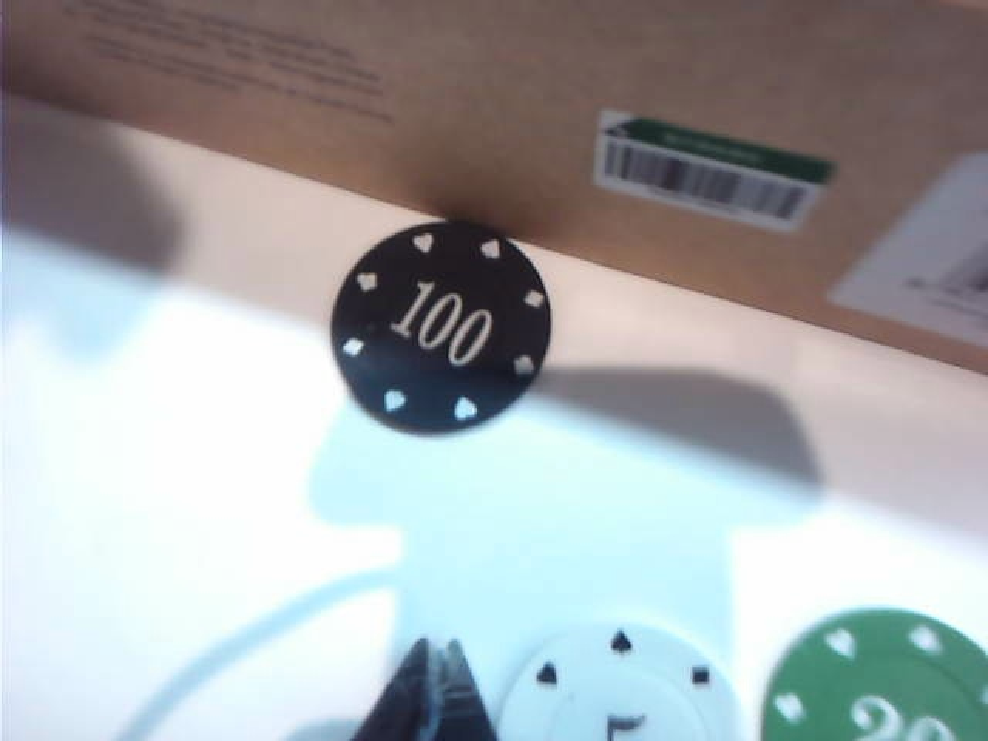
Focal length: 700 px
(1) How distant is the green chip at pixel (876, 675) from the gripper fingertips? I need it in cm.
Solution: It measures 7 cm.
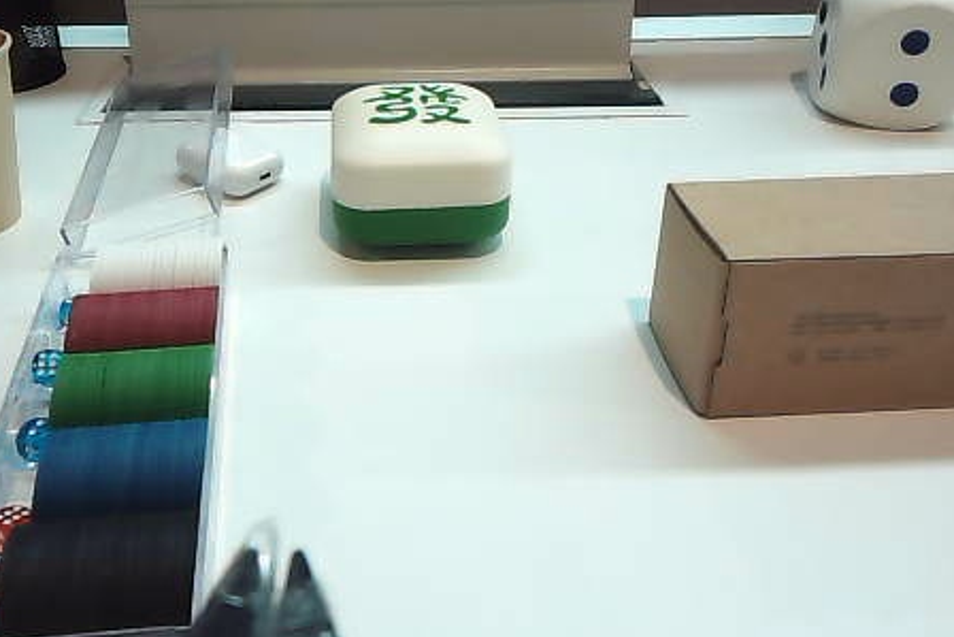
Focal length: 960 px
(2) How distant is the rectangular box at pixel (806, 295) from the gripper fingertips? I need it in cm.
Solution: It measures 30 cm.
